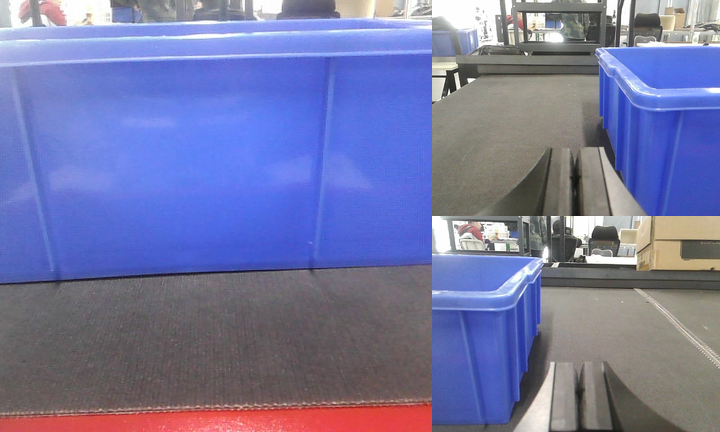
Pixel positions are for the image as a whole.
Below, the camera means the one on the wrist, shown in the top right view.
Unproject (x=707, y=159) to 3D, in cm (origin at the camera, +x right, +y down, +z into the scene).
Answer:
(12.7, 5.7, 20.8)

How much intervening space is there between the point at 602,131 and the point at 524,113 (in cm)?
21.3

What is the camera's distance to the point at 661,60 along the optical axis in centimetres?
51.5

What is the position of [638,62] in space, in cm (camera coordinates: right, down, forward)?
(15.6, -8.3, 51.4)

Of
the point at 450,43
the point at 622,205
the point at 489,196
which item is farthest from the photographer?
the point at 450,43

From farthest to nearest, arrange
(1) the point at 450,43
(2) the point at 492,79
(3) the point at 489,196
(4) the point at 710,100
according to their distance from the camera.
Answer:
1. (1) the point at 450,43
2. (2) the point at 492,79
3. (3) the point at 489,196
4. (4) the point at 710,100

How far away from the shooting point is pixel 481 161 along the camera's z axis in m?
0.383

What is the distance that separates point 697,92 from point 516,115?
454 millimetres

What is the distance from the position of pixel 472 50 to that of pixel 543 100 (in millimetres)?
1212

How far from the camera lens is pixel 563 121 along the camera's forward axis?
531 millimetres

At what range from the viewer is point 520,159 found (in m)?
0.386

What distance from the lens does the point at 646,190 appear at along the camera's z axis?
9.29 inches

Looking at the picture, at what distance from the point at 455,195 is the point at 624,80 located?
0.273 metres

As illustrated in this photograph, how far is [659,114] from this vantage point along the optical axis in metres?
0.201

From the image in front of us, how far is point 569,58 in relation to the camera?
3.329 ft

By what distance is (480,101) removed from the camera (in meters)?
0.665

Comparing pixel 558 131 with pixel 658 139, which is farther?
pixel 558 131

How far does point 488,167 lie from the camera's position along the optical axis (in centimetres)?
36.7

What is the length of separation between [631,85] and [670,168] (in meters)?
0.092

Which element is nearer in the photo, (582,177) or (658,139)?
(582,177)

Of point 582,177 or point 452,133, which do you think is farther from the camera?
point 452,133

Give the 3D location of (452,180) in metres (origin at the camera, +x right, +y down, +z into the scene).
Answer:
(-0.178, 0.124, 0.336)

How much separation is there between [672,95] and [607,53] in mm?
276
